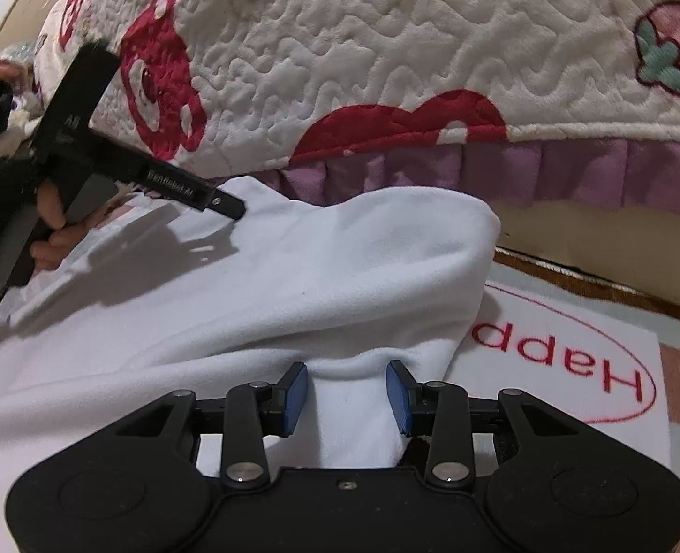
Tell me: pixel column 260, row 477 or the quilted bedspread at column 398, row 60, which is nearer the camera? Pixel column 260, row 477.
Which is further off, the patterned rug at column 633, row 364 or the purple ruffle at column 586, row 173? The purple ruffle.
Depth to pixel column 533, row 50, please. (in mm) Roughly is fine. About 159 mm.
